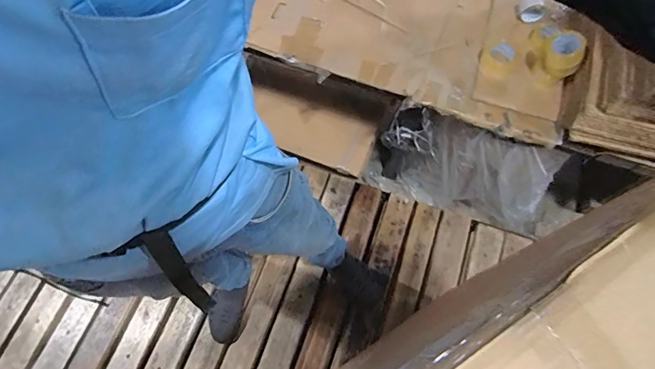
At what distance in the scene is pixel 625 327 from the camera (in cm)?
26.8

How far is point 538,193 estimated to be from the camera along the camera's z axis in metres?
1.550

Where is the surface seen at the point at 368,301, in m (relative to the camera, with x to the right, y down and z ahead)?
(0.121, 0.350, 1.282)

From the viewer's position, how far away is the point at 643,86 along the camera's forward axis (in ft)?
3.429

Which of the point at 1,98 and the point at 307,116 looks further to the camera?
the point at 307,116

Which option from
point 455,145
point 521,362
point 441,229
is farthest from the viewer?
point 455,145

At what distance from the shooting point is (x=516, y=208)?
159.4 cm

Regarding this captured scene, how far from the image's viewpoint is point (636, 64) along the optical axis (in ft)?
3.438

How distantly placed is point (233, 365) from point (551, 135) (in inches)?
45.57

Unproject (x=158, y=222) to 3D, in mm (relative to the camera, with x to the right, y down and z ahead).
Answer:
(-149, 34, 378)

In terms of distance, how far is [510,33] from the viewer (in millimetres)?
1462

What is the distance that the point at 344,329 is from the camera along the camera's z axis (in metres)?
1.260

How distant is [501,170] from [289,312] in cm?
90.5

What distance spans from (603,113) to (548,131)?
177 mm

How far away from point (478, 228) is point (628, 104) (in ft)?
1.756

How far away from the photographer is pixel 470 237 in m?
1.382

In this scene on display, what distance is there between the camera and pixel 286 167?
0.547 metres

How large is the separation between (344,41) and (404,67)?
224mm

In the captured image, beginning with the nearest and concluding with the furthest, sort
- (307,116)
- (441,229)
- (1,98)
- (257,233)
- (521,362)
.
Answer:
(1,98)
(521,362)
(257,233)
(441,229)
(307,116)

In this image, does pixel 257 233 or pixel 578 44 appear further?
pixel 578 44

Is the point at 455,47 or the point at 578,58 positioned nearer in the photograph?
the point at 578,58

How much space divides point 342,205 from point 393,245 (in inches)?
8.32

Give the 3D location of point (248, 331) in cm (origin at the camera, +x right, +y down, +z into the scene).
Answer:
(-23.0, 42.6, 124.1)
